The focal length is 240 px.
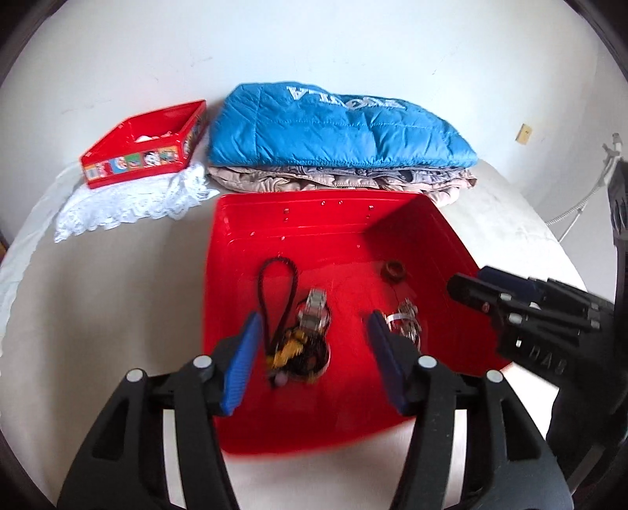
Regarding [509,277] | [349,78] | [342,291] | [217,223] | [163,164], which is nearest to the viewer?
[509,277]

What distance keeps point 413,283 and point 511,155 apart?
3.025 feet

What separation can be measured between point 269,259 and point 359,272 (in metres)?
0.10

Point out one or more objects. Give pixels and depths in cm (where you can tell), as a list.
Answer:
- folded blue jacket (338, 126): 31.5 cm
- small red tin box (145, 149): 28.6 cm
- brown ring (393, 272)
- metal-band watch (314, 314)
- red tray (251, 432): 15.2 cm

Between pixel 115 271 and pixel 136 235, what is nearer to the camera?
pixel 115 271

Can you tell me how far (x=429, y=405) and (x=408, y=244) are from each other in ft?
0.89

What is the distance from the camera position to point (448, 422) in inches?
1.83

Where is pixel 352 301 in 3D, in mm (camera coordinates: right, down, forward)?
(38, 45, 246)

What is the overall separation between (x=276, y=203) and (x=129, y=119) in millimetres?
528

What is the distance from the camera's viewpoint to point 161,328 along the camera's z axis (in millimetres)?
194

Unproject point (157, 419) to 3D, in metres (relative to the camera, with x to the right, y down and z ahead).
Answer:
(-0.053, 0.055, 0.055)

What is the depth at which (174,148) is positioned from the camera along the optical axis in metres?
0.30

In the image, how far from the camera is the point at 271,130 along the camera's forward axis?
29.8 centimetres

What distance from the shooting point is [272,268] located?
0.853 feet

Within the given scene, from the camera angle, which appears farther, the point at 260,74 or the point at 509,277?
the point at 260,74

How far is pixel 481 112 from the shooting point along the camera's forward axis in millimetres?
545

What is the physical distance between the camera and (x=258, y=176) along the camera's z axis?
0.33 m

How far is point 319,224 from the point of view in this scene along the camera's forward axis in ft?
0.95
